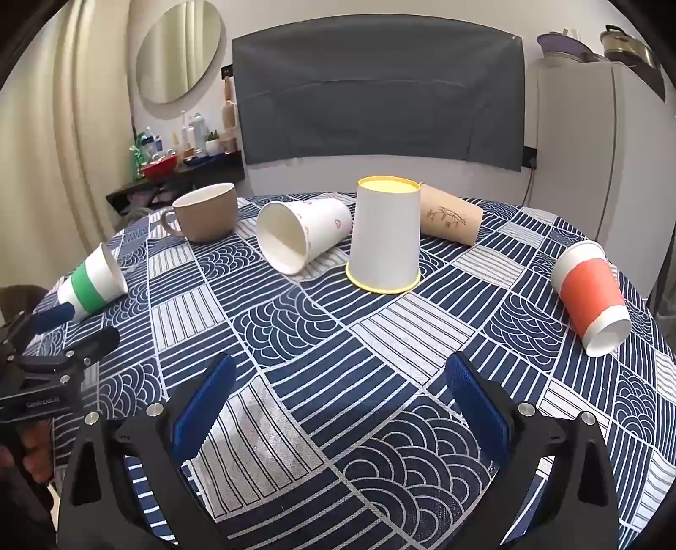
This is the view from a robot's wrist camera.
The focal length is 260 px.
Could you work out the distance between pixel (312, 349) and pixel (126, 347) (m)?
0.183 metres

Camera distance of pixel (517, 159) (m)?
0.774 metres

Camera-to-pixel (126, 347) range (m)?
0.182 metres

Which is at a greater distance from the camera, pixel (405, 420) or pixel (276, 178)?
pixel (276, 178)

What depth does the camera see pixel (269, 430) at (m)?
0.133 metres

From the camera's point of view, how much farther is pixel (137, 303) than pixel (312, 349) (m)?
0.054 metres

What distance separates pixel (405, 420) from pixel (517, 159) (m)?
1.102 metres

Estimate the true distance between pixel (137, 303) and pixel (276, 178). I need it in m.
0.916 metres

